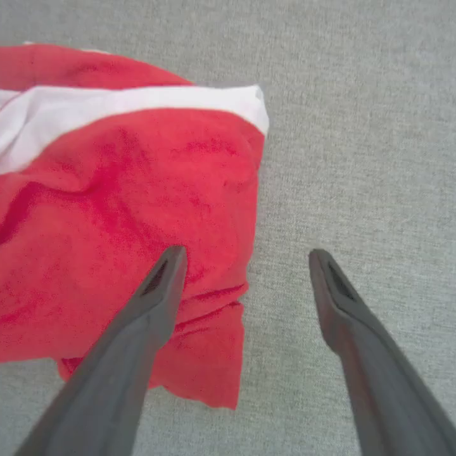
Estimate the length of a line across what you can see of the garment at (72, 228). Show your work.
True span ≈ 14.7 cm
Endpoints: (51, 357), (103, 53)
Span in the image = sqrt((103 - 51)^2 + (357 - 53)^2) = 308 px
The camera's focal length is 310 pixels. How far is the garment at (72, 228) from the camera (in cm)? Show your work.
Distance from the camera = focal length * true span / span in the image = 310 * 14.7 / 308 = 14.8 cm
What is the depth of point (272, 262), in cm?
15.3
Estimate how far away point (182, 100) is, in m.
0.144
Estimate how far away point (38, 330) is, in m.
0.139
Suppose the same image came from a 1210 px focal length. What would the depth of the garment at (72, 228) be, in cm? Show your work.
Distance from the camera = focal length * true span / span in the image = 1210 * 14.7 / 308 = 57.8 cm
